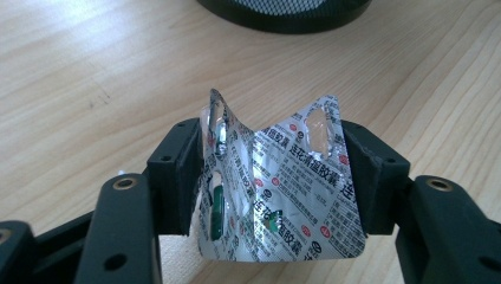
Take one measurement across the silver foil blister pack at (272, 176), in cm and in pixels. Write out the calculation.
Real size ≈ 5.1 cm
Endpoints: (202, 175), (351, 178)
Size in the image = √((351 - 202)² + (178 - 175)²) = 149 px
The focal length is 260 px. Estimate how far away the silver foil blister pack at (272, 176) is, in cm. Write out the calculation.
Depth = focal length · real size / size in the image = 260 · 5.1 / 149 = 8.9 cm
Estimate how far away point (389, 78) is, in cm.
19.5
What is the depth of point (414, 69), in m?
0.20
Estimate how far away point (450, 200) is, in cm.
6.5
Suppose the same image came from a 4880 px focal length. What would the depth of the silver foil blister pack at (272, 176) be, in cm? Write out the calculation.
Depth = focal length · real size / size in the image = 4880 · 5.1 / 149 = 167.0 cm
